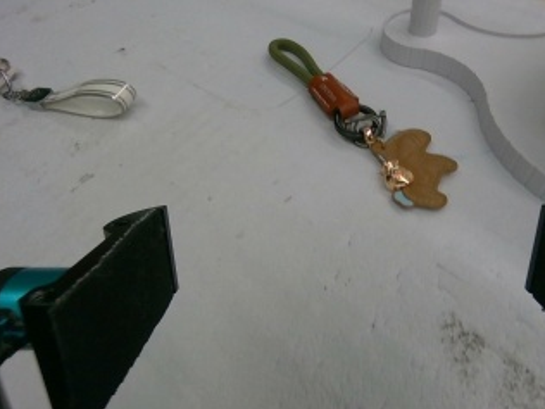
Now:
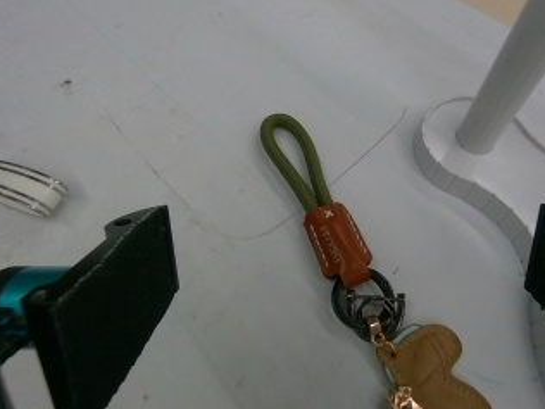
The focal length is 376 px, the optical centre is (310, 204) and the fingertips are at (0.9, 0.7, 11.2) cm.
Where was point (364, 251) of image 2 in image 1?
[353, 95]
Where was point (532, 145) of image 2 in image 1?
[463, 27]
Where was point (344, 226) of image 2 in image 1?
[336, 83]
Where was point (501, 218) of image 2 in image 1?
[448, 71]
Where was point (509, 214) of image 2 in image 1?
[453, 63]
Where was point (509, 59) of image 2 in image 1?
out of view
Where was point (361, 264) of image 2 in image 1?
[352, 102]
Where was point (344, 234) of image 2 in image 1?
[337, 87]
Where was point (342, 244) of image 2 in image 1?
[336, 92]
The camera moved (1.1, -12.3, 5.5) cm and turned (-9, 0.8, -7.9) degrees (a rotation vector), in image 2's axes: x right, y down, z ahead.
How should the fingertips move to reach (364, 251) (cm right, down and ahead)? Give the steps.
In image 1: (353, 95)
Lens distortion: small
Without the rotation = (353, 95) rotated by (9, -0.8, 7.9) degrees = (370, 35)
Parallax in y = 35 − 251 = -216 px
Pixels from centre = 35 − 204 = -169 px
Depth = (focal length × move down − pixels from centre × move ahead) ÷ parallax = (376 × (-12.3) − (-169) × 5.5) ÷ (-216) = (-4624.8 − (-929.5)) ÷ (-216) = -3695.3 ÷ (-216) = 17.1 cm
Right of the camera = (x − centre x) × depth ÷ focal length = (364 − 310) × 17.1 ÷ 376 = 2.5 cm
Down from the camera = (y − centre y) × depth ÷ focal length = (251 − 204) × 17.1 ÷ 376 = 2.1 cm
From the fingertips = (right, down, depth) − fingertips = (2.5, 2.1, 17.1) − (0.9, 0.7, 11.2) = (1.6, 1.4, 5.9) cm
Would closing now pinch that exact spot? no
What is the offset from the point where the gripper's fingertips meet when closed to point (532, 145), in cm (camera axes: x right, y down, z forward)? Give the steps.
In image 1: (463, 27)
Lens distortion: small
Without the rotation = (463, 27) rotated by (9, -0.8, 7.9) degrees = (499, -25)
Parallax in y = -25 − 145 = -170 px
Pixels from centre = -25 − 204 = -229 px
Depth = (focal length × move down − pixels from centre × move ahead) ÷ parallax = (376 × (-12.3) − (-229) × 5.5) ÷ (-170) = (-4624.8 − (-1259.5)) ÷ (-170) = -3365.3 ÷ (-170) = 19.8 cm
Right of the camera = (x − centre x) × depth ÷ focal length = (532 − 310) × 19.8 ÷ 376 = 11.7 cm
Down from the camera = (y − centre y) × depth ÷ focal length = (145 − 204) × 19.8 ÷ 376 = -3.1 cm
From the fingertips = (right, down, depth) − fingertips = (11.7, -3.1, 19.8) − (0.9, 0.7, 11.2) = (10.8, -3.8, 8.6) cm
Would closing now pinch that exact spot? no
